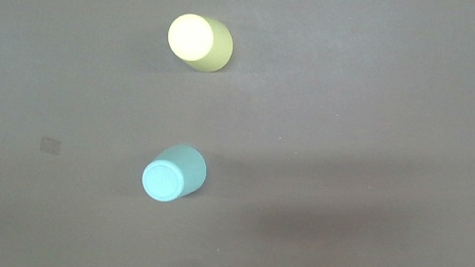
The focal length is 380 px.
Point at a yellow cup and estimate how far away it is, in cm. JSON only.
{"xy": [199, 39], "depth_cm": 46.7}
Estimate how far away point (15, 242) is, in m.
0.604
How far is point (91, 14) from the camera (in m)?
0.546
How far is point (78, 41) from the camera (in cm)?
55.3
